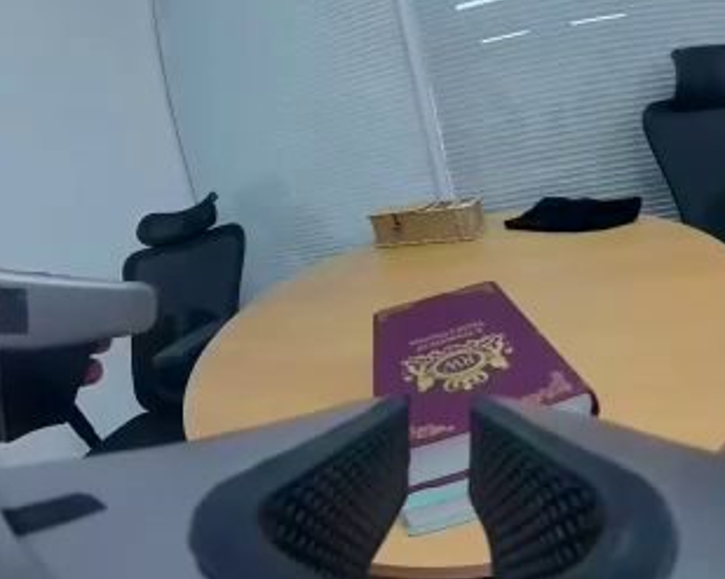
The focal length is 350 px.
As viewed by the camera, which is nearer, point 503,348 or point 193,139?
point 503,348

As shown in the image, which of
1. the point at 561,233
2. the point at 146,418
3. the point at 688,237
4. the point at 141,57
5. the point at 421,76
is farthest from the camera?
the point at 141,57

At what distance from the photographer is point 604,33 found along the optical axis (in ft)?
2.20

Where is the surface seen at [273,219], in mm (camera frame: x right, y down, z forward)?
(-350, -264, 1376)

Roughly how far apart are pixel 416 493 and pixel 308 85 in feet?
3.95

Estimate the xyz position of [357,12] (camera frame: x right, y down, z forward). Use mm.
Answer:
(-55, -859, 920)

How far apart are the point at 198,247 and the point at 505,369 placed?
118.4 cm

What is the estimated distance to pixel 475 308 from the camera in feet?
1.21

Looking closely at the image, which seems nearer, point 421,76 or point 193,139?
point 421,76

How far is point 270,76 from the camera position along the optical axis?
1.12 m

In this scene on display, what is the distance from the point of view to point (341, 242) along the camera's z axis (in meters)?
1.30

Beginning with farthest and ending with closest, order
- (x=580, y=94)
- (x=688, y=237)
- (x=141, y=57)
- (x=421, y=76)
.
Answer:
1. (x=141, y=57)
2. (x=421, y=76)
3. (x=580, y=94)
4. (x=688, y=237)

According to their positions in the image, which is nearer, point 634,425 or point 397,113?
point 634,425

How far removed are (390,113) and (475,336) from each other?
92.5 cm

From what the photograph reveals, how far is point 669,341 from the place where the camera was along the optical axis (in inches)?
12.11

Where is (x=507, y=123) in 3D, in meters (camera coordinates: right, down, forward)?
(0.418, -0.487, 0.903)

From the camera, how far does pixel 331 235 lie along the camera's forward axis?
1.30 metres

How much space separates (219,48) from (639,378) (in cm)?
156.1

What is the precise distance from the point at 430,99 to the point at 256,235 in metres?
0.86

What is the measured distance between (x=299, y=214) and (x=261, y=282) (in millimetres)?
379

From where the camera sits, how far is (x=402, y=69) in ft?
3.12

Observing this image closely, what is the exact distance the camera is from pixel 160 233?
124.7cm

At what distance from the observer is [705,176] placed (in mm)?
601
